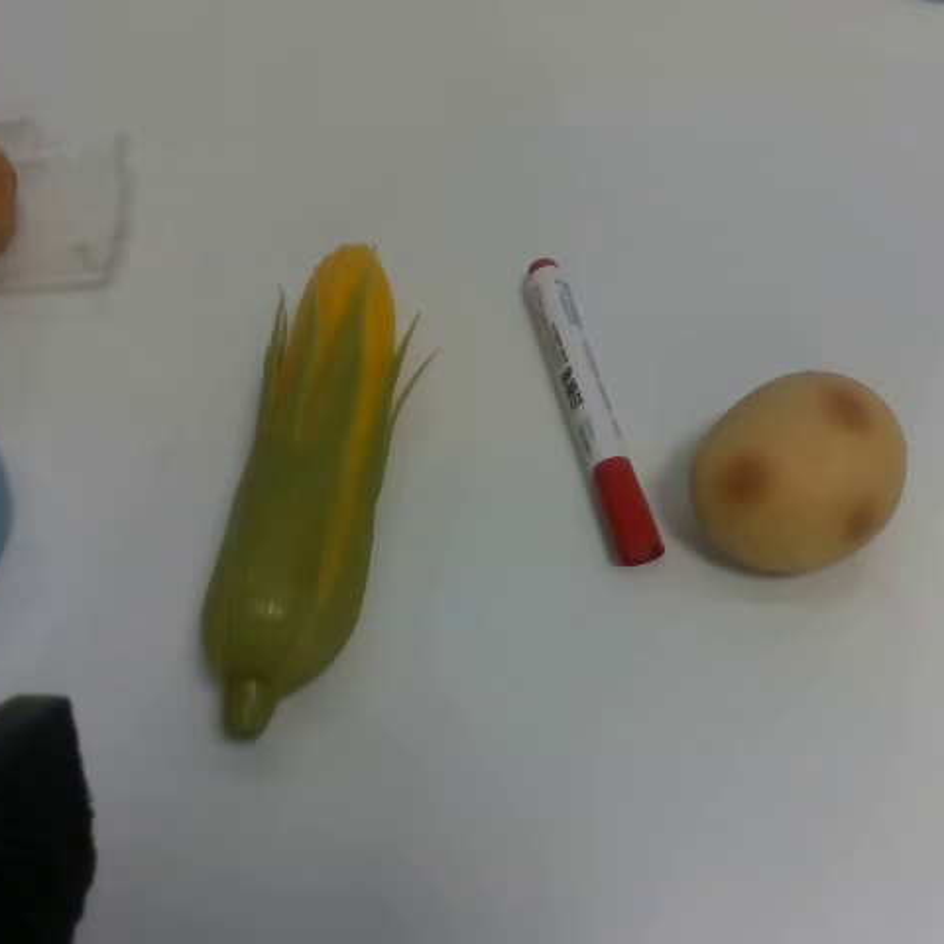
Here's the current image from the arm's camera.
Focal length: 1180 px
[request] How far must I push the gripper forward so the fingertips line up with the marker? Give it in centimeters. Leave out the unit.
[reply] 31.8
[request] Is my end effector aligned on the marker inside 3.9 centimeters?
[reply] Nope
